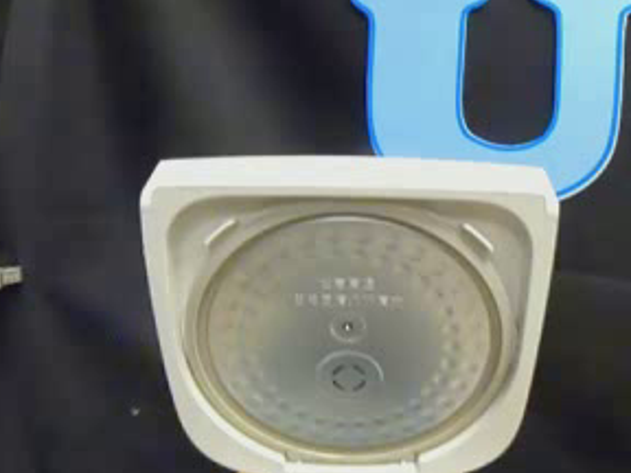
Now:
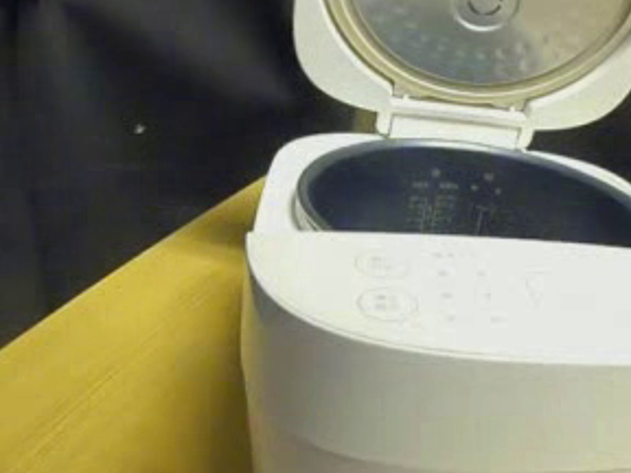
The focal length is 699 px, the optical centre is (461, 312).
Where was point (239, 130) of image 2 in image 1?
hidden
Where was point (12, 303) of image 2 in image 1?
out of view
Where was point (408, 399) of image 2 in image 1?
out of view
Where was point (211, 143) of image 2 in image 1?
hidden
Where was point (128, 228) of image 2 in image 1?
out of view
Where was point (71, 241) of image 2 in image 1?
out of view
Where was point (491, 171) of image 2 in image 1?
out of view
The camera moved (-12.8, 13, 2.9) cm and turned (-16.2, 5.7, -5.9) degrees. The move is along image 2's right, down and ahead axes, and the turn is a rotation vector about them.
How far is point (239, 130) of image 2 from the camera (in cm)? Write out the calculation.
Match in image 1: hidden, so can't triangulate
Depth by eye ≈ 82.5 cm
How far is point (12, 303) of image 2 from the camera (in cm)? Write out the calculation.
Match in image 1: out of view, so can't triangulate
Depth by eye ≈ 83.0 cm
